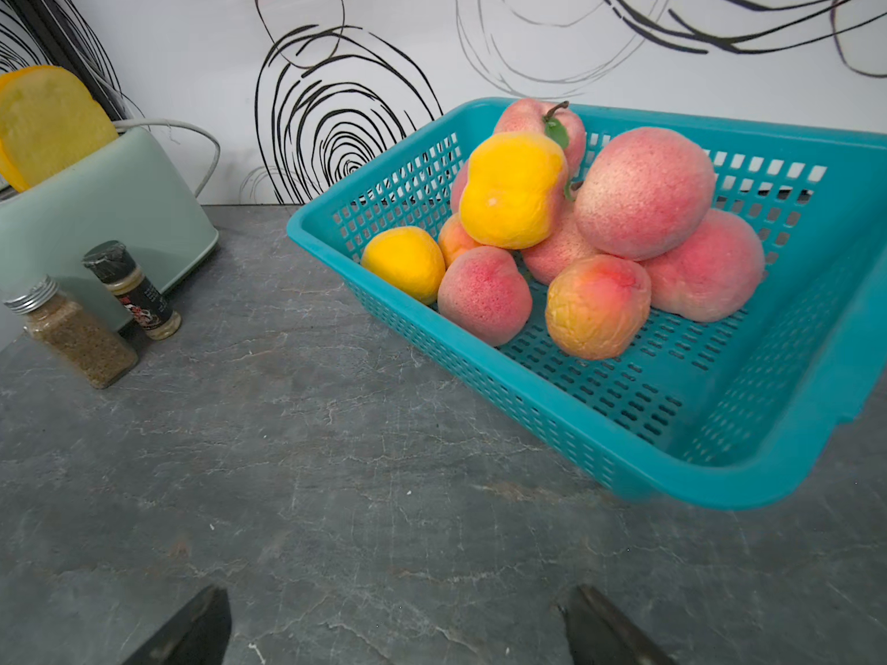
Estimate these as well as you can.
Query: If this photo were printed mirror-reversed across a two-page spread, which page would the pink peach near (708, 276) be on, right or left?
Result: Left.
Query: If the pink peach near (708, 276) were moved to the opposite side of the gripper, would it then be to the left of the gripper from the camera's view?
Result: Yes.
